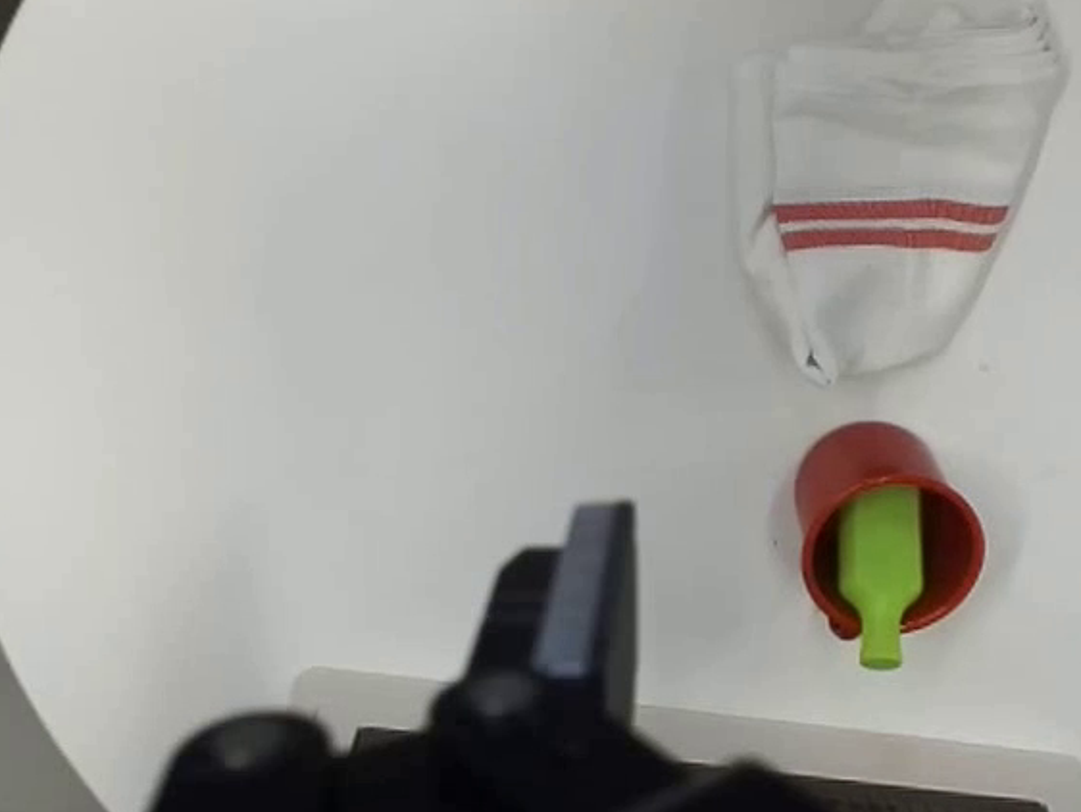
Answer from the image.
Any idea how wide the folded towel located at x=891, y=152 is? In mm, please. That'd be about 182mm.
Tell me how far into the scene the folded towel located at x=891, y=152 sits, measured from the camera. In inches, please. Around 26.8in.
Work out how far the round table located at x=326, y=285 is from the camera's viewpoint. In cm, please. Roughly 71.9cm.
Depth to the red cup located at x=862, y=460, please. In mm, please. The depth is 722mm.
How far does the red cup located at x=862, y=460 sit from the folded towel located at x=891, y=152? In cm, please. Close to 15.6cm.
